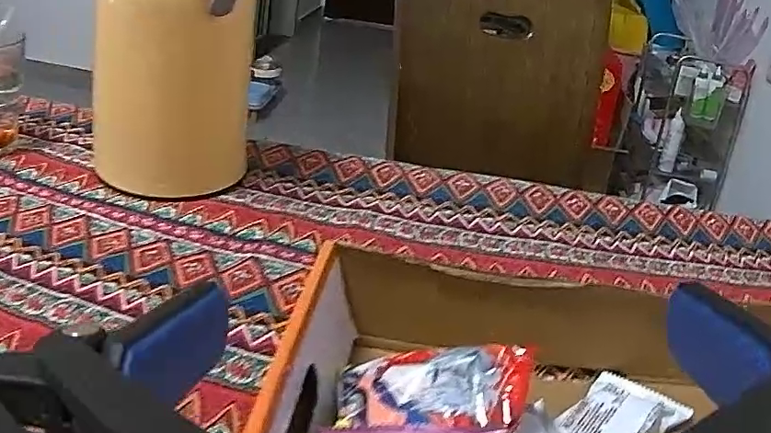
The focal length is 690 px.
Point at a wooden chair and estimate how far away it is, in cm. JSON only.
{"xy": [498, 75], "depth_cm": 116.1}
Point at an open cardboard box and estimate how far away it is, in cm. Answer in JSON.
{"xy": [514, 298], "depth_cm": 38.5}
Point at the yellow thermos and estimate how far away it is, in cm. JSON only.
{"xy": [175, 11], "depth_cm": 48.1}
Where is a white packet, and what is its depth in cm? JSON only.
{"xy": [619, 415], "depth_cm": 34.3}
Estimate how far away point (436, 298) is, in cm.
38.7
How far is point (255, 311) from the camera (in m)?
0.413
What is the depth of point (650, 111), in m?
2.096
